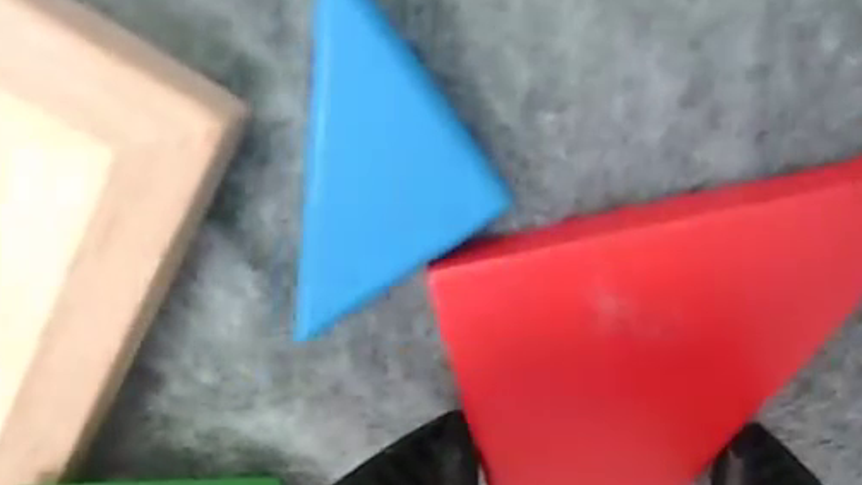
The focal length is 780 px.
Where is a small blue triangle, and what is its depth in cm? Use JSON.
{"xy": [403, 185], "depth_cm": 9.1}
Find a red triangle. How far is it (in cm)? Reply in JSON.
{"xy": [619, 338], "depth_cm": 10.0}
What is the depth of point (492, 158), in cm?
9.8
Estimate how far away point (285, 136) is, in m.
0.097
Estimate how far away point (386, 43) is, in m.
0.084
